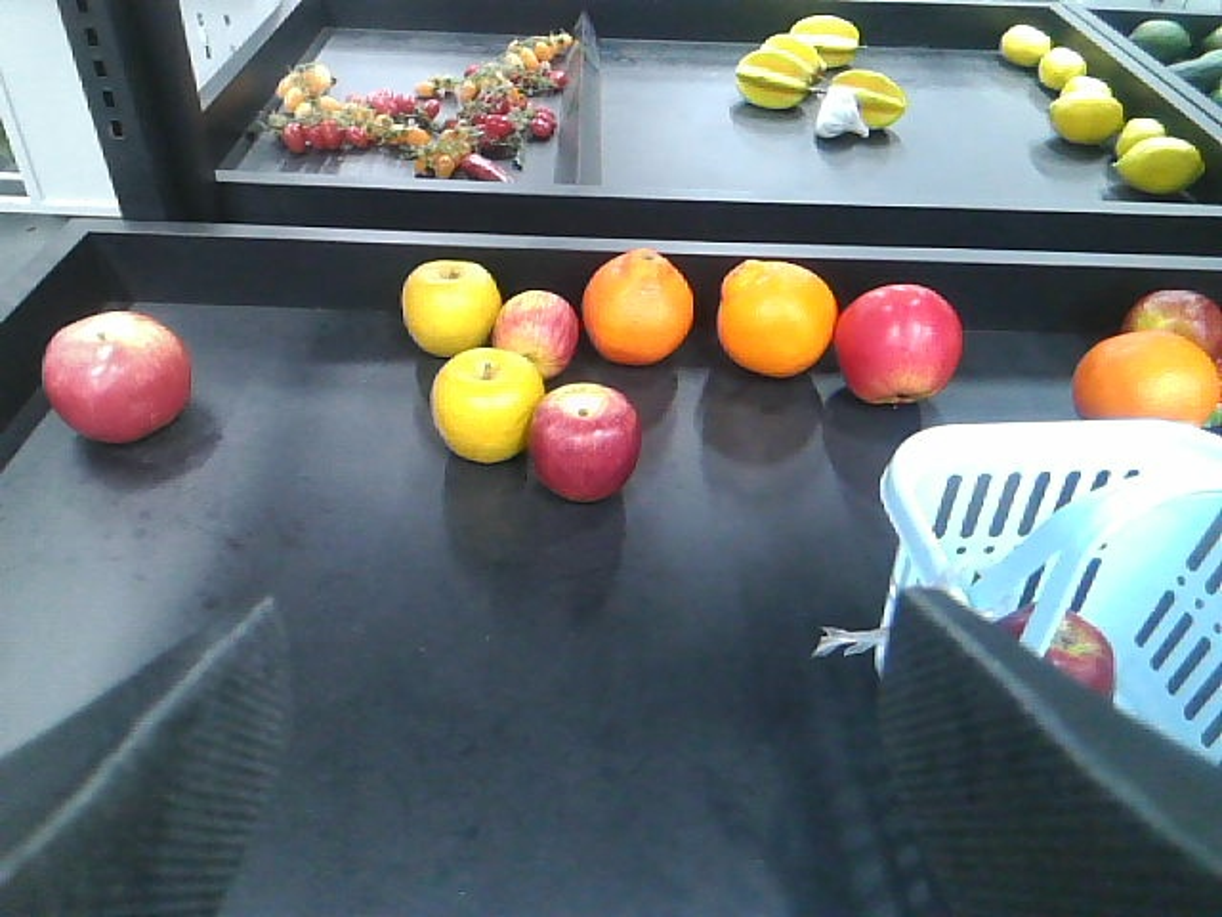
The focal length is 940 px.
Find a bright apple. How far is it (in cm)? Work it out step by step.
Pixel: (117, 367)
Edges: (116, 312), (116, 442)
Span in pixels = 442 − 312 = 130 px
True span ≈ 8.9 cm
Distance = focal length × true span ÷ span in pixels = 940 × 8.9 ÷ 130 = 64.4 cm
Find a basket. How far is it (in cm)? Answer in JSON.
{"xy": [1093, 516], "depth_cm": 32.8}
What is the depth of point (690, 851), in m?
0.454
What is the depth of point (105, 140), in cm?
76.4
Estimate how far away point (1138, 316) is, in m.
0.758
